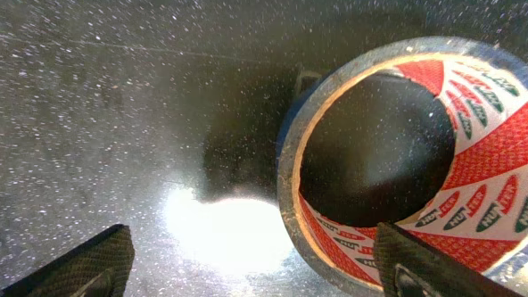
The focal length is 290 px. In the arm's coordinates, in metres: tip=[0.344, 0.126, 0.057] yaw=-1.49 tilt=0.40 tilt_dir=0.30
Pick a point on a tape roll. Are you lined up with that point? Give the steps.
Tape roll: at (478, 221)
Spot straight below the gripper: (264, 188)
Error right in the picture ≈ 0.083 m
Error up in the picture ≈ 0.000 m
Picture right, in the arm's axes = (cos(yaw), sin(yaw)) = (cos(-1.49), sin(-1.49)) = (0.081, -0.997)
Picture up, in the arm's axes = (-sin(yaw), cos(yaw)) = (0.997, 0.081)
Move = error right × picture right + error up × picture up = 0.083 × (0.081, -0.997) + 0.000 × (0.997, 0.081) = (0.007, -0.083) m
Goal = tip + move = (0.344, 0.126) + (0.007, -0.083) = (0.351, 0.043) m
Distance to move = √(0.007² + (-0.083)²) = 0.083 m
Lined up (within 0.02 m)? 0.083 ≥ 0.02, so no
